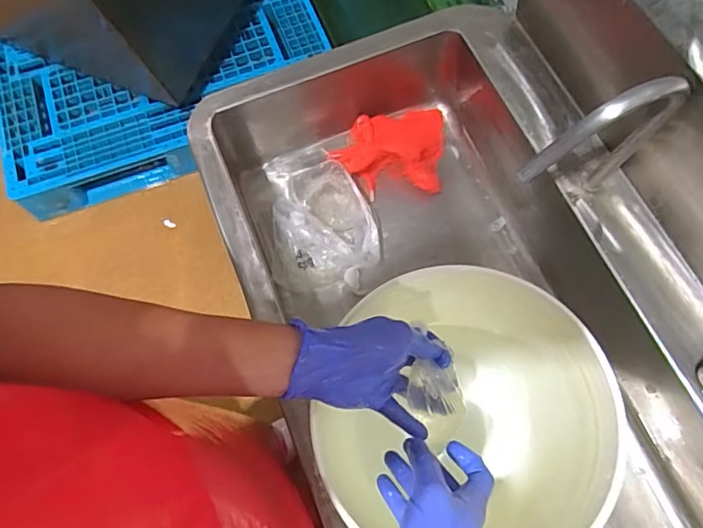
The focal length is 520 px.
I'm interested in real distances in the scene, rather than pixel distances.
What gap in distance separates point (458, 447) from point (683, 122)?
1.415 feet

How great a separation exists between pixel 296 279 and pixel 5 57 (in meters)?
1.623

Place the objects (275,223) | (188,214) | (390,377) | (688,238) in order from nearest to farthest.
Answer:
(390,377) < (688,238) < (275,223) < (188,214)

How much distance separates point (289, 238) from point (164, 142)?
3.291 ft

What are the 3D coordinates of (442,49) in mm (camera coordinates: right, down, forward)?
(151, -356, 856)

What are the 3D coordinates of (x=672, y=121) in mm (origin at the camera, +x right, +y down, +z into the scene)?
(361, -160, 580)

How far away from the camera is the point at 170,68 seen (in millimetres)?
1558

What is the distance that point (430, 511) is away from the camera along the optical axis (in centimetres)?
39.5

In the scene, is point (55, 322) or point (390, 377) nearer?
point (55, 322)

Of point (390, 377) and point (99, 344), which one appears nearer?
point (99, 344)

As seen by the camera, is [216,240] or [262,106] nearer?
[262,106]

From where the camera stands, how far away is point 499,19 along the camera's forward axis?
32.06 inches

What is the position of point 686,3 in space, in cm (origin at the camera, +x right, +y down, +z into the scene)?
(33.5, -26.0, 51.6)

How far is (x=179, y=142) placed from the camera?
1657 mm

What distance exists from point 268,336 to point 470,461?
0.745 feet

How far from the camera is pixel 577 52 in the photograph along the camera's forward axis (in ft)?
2.628

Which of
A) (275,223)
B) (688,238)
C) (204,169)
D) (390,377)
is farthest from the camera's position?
(275,223)

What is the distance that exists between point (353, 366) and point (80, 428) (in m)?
0.211

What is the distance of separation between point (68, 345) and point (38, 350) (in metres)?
0.020

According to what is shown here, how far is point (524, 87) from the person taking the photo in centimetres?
77.7

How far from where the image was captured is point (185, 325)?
0.415 metres

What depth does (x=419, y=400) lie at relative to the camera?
53.2 centimetres

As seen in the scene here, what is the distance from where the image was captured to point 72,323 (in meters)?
0.396
